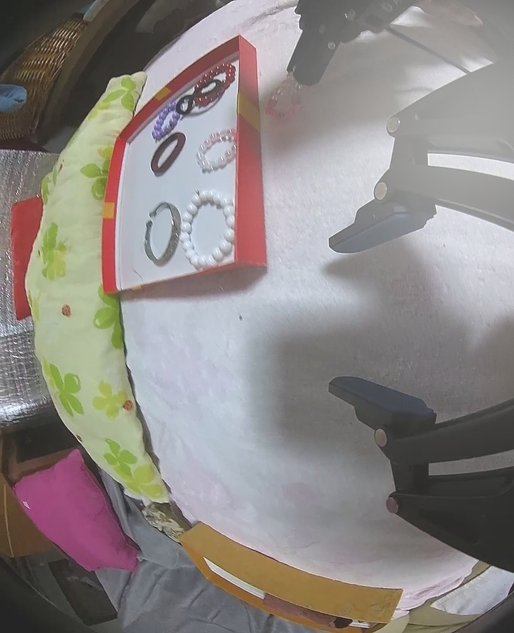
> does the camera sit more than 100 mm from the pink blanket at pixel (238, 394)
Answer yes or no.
Yes
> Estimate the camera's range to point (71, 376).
276 mm
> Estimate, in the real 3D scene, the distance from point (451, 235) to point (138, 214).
323 mm
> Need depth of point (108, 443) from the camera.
303 mm
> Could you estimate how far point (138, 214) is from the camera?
256 mm
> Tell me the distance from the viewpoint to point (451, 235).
102 mm
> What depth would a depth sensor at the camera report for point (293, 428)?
170 mm
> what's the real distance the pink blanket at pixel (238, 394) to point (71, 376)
298 mm
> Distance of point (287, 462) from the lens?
177 mm
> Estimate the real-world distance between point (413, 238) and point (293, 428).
154 mm
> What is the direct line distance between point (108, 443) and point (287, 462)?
332 mm
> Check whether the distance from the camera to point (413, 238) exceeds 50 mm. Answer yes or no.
Yes
